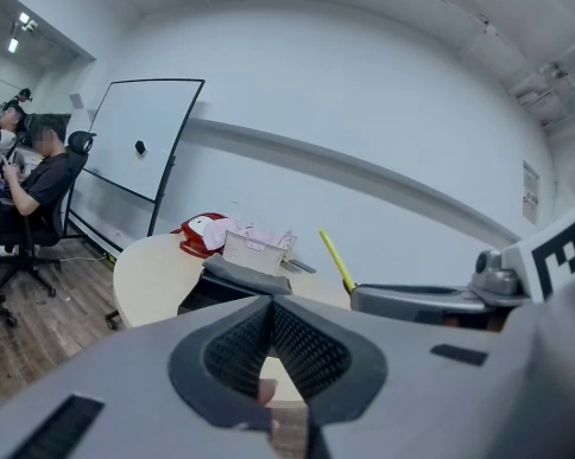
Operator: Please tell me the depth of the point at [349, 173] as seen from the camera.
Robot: 44.5 inches.
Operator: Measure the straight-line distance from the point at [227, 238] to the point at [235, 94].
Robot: 41.3 inches.
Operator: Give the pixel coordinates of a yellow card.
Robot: Not visible.
